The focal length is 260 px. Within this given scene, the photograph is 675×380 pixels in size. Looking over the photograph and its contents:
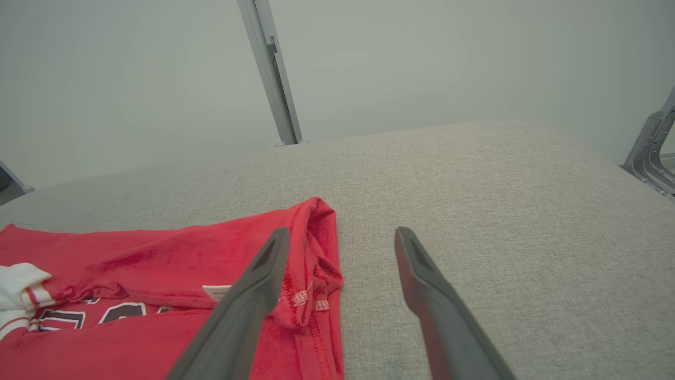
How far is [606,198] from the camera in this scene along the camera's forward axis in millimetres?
243

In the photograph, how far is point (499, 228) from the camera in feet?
0.75

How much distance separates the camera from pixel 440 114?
70.3cm

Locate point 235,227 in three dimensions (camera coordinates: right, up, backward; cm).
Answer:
(-8.8, -1.5, -22.7)

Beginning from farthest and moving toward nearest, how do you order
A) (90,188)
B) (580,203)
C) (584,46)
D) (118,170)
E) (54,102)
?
(118,170)
(54,102)
(584,46)
(90,188)
(580,203)

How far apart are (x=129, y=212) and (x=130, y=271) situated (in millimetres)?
151

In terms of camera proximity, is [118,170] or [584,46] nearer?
[584,46]

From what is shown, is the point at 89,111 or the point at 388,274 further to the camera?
the point at 89,111

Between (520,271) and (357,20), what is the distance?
618mm

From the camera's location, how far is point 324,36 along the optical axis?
1.979 ft

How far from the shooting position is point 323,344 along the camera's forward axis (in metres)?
0.16

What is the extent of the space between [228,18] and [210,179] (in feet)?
1.53

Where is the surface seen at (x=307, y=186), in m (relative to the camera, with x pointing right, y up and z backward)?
(-0.035, 0.029, -0.316)

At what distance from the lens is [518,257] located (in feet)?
0.67

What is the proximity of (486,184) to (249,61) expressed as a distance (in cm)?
63.5

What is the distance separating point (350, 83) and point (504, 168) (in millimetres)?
485

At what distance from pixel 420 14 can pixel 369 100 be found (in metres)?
0.21

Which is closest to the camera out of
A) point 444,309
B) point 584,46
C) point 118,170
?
point 444,309

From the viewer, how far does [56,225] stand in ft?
1.12

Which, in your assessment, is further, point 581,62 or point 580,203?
point 581,62

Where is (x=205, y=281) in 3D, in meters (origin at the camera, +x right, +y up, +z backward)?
(-0.100, -0.054, -0.198)

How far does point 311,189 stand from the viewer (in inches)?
12.22

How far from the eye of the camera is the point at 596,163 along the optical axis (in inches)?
11.47
